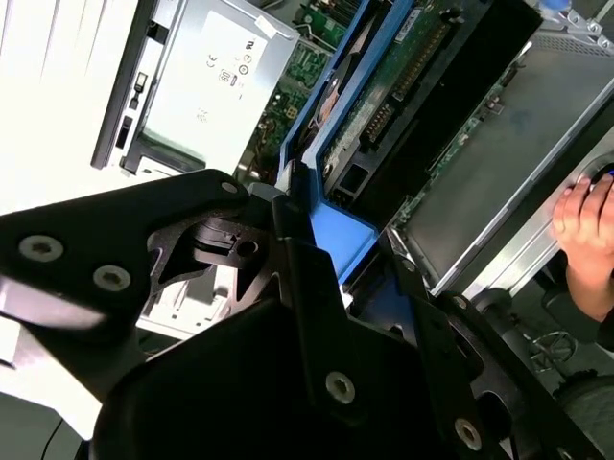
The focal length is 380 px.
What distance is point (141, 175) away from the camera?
293mm

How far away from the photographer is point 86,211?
0.255 feet

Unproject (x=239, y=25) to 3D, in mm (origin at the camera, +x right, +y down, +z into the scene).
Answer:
(-46, -140, 260)

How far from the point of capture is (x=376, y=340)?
8.8 cm

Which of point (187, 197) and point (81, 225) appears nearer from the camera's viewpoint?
point (81, 225)

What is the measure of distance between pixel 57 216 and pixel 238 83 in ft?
0.759

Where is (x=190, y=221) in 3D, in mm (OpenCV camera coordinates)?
(-28, -2, 93)

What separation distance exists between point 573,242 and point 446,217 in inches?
10.08

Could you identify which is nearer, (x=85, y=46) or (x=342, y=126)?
(x=342, y=126)

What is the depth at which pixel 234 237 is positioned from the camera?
10.7 centimetres

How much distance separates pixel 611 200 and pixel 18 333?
2.062ft

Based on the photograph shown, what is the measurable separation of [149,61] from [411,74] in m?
0.210

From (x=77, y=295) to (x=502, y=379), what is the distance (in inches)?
3.98

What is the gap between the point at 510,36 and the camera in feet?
0.341

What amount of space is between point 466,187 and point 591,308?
1.238 ft

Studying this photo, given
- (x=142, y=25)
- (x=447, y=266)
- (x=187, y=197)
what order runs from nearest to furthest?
(x=187, y=197) < (x=142, y=25) < (x=447, y=266)

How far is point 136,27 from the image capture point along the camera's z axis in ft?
0.805

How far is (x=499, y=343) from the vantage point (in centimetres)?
11.0

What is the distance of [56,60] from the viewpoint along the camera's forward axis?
24.9cm

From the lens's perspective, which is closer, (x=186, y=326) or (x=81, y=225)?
(x=81, y=225)

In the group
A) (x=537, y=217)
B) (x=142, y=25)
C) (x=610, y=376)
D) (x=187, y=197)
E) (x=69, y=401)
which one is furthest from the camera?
(x=610, y=376)

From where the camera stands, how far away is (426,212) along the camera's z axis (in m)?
0.489

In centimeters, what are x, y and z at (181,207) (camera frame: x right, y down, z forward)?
(-3.0, -0.5, 9.2)
